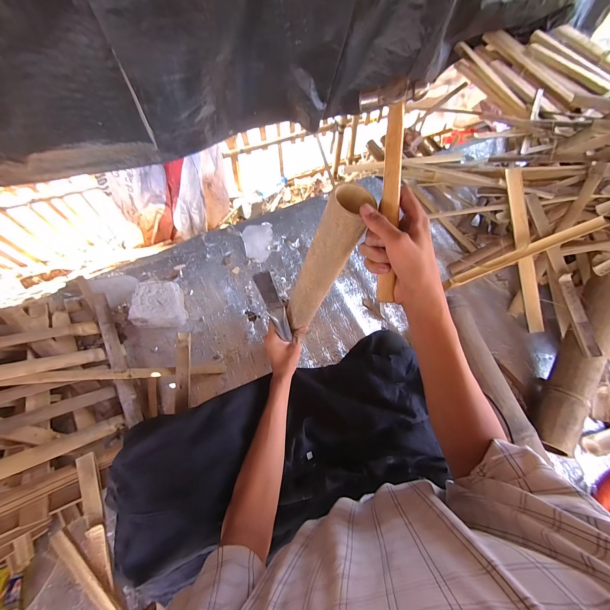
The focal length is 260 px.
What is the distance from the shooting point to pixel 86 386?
2.050 feet

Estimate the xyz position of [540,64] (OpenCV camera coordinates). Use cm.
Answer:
(109.9, -112.0, 122.5)

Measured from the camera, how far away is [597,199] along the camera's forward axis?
791 mm

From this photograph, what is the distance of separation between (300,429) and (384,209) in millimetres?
448

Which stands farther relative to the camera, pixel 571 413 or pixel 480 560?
pixel 571 413

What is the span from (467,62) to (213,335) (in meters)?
1.808

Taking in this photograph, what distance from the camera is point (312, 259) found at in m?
0.430

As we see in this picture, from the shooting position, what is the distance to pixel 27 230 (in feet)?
4.255

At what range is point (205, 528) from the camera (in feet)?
1.362

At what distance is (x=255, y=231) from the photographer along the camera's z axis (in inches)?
36.59

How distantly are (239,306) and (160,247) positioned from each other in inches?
34.81

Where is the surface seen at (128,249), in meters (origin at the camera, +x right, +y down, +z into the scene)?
(-0.939, -0.294, 1.397)

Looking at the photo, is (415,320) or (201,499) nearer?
(415,320)

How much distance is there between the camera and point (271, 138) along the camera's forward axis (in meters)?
1.393

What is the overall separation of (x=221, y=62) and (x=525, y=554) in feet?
4.275

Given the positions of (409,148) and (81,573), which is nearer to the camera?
(81,573)

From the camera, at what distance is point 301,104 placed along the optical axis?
1.132 m

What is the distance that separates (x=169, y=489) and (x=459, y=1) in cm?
180.0

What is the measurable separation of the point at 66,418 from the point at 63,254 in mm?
1209

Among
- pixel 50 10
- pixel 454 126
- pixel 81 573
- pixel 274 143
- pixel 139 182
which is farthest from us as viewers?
pixel 454 126

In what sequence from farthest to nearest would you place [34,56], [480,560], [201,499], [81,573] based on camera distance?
1. [34,56]
2. [81,573]
3. [201,499]
4. [480,560]

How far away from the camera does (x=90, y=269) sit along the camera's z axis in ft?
4.469

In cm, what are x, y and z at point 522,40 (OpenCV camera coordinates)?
(106.0, -128.7, 128.1)
